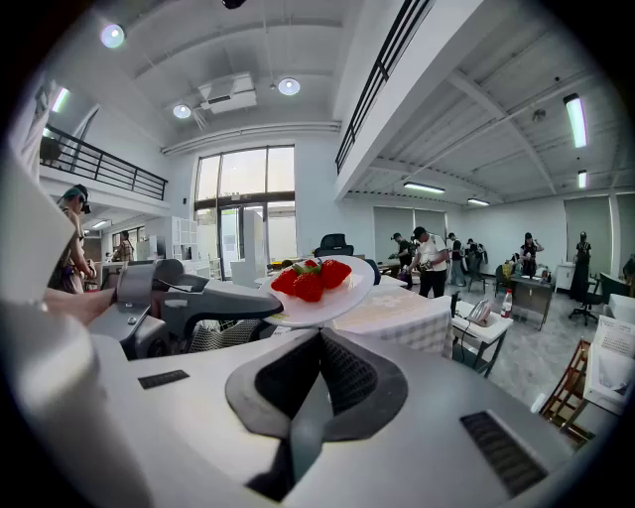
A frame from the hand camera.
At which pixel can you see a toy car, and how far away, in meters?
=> I'd need a view that shows the toy car, and this one doesn't.
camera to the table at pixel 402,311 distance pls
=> 0.71 meters
